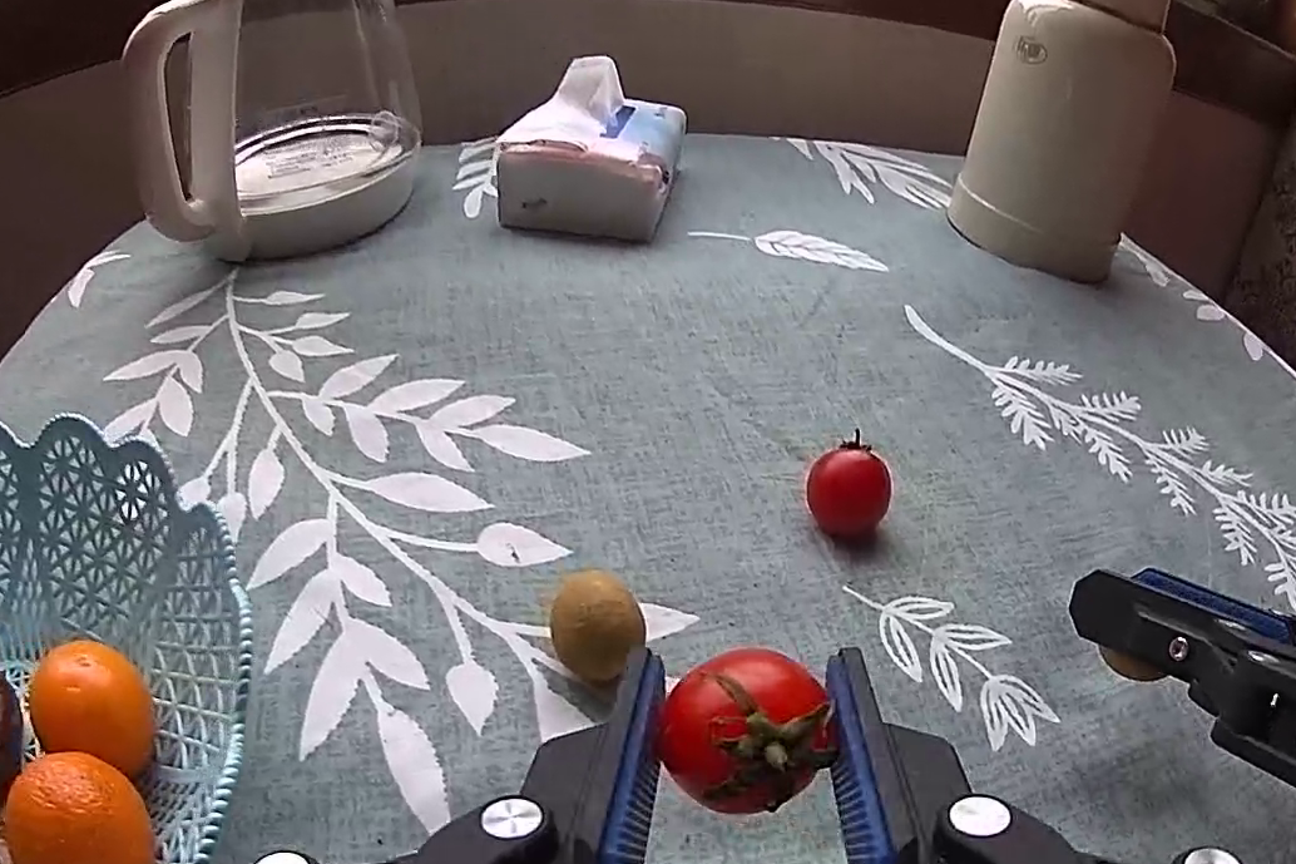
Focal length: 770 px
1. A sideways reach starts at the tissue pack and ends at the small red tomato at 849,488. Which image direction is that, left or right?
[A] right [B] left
[A] right
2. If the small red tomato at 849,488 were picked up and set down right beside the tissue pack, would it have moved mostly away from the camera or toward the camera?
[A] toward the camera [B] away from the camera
[B] away from the camera
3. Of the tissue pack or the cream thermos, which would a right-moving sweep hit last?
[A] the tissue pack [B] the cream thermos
[B] the cream thermos
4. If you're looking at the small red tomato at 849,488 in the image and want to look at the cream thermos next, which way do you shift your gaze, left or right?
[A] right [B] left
[A] right
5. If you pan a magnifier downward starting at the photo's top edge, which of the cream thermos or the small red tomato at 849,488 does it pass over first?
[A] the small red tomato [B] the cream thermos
[B] the cream thermos
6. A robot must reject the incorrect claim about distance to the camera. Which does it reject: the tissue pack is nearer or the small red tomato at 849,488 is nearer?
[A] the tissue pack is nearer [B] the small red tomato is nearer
[A] the tissue pack is nearer
